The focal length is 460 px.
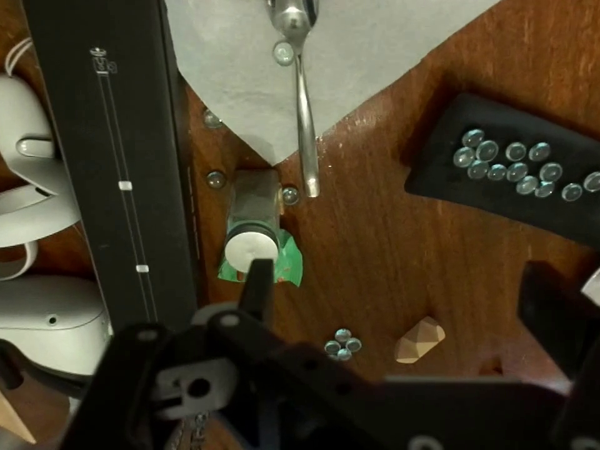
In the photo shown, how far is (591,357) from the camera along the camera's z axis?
9.4 cm

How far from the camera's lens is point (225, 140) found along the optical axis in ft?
1.372

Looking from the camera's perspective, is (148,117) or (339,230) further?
(339,230)

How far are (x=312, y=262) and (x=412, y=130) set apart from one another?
0.577 ft

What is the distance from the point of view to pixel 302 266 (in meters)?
0.473

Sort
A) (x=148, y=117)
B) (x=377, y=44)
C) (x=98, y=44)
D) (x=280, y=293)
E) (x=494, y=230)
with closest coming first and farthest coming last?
(x=98, y=44), (x=148, y=117), (x=377, y=44), (x=494, y=230), (x=280, y=293)

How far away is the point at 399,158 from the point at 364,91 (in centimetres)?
7.6

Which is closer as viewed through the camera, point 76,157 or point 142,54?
point 142,54

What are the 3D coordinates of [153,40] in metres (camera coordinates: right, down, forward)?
(-0.098, -0.123, 0.308)

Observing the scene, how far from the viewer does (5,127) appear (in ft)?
1.235

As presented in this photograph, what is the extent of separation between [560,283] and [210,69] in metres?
0.311

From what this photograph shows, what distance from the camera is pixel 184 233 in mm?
394

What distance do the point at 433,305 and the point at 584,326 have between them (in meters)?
0.432

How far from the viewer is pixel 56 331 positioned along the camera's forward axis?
0.414m

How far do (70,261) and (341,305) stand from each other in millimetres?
298

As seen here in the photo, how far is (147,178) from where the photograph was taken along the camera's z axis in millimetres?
363

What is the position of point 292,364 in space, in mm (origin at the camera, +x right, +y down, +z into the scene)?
(-1, 28, 91)

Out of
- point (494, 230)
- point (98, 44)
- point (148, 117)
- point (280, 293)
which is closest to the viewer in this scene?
point (98, 44)

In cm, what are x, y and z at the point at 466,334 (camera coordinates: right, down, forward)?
(21.0, 13.9, 57.4)

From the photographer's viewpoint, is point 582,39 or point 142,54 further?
point 582,39

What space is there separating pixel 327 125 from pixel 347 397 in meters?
0.351

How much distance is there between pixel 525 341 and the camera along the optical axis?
58.5 centimetres

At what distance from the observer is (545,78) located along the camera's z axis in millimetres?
394
